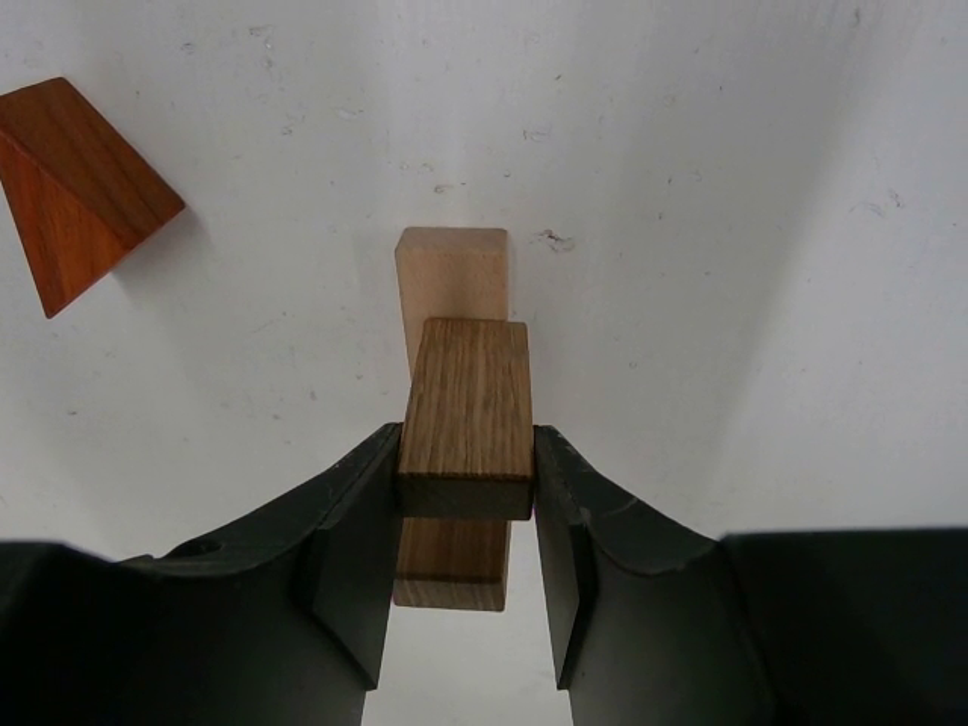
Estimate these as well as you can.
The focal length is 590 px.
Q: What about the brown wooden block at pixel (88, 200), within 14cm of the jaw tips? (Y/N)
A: Y.
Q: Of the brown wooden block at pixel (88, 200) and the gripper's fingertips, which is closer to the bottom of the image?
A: The gripper's fingertips.
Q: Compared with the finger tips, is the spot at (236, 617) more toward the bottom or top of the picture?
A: Bottom.
